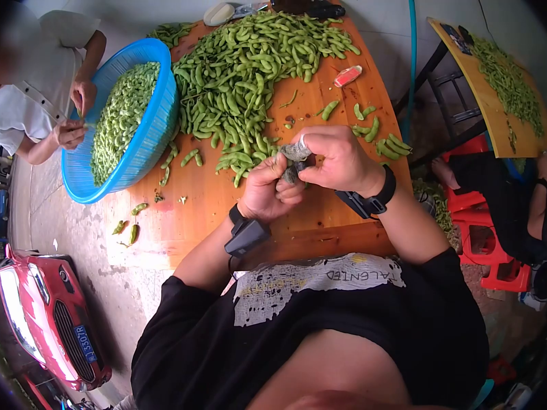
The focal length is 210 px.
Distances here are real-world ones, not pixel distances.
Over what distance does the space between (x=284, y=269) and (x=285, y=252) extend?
90mm

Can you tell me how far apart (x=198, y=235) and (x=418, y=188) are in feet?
3.230

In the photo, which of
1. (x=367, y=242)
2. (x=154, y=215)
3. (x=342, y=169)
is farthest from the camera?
(x=154, y=215)

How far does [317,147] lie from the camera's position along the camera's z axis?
0.227 meters

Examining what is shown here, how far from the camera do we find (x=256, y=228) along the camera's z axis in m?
0.287

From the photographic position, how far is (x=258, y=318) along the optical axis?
22.4 cm

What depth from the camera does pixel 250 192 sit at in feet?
0.965

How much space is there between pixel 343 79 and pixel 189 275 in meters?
0.497

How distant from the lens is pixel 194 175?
0.426m

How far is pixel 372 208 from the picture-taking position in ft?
0.891

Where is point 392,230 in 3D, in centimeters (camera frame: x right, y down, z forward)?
(18.9, 4.1, 29.3)

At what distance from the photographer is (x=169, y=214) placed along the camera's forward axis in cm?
43.0

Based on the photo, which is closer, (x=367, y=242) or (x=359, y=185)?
(x=359, y=185)

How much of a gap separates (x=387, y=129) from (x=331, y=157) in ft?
0.776

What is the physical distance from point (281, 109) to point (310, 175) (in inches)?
8.74

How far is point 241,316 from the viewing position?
22.4cm

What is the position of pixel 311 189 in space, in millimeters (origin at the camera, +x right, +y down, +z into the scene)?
(70, -30, 386)

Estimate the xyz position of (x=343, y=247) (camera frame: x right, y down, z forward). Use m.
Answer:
(0.129, 0.079, 0.368)

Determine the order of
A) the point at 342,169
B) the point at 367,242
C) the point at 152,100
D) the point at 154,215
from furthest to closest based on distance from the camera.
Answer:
1. the point at 154,215
2. the point at 367,242
3. the point at 152,100
4. the point at 342,169

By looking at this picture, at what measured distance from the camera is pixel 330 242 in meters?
0.374

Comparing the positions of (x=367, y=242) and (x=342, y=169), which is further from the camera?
(x=367, y=242)

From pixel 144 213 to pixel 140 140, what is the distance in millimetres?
221

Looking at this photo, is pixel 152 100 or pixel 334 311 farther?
pixel 152 100
